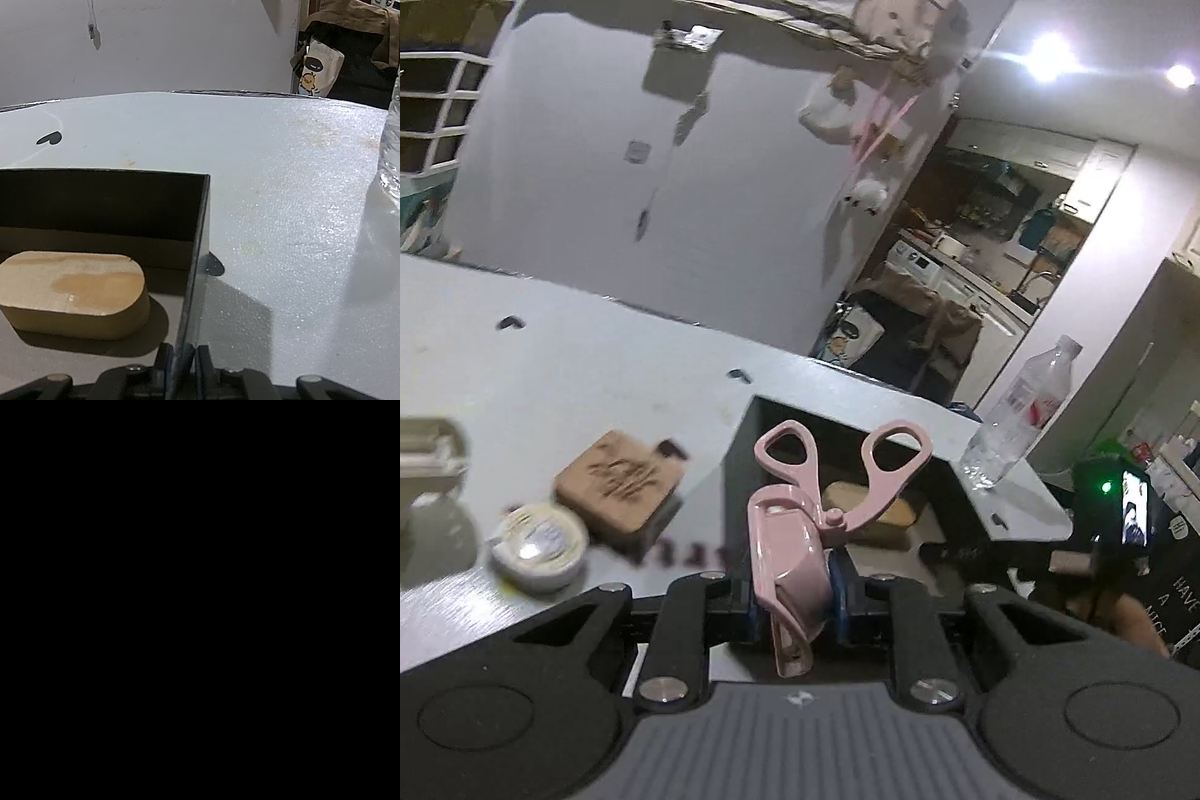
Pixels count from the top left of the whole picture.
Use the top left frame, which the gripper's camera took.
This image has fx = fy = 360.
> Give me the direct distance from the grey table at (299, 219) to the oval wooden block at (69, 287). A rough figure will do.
6 inches
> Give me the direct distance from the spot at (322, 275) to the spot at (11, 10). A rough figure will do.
43 inches
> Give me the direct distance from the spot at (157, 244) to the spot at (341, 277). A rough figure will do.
4 inches
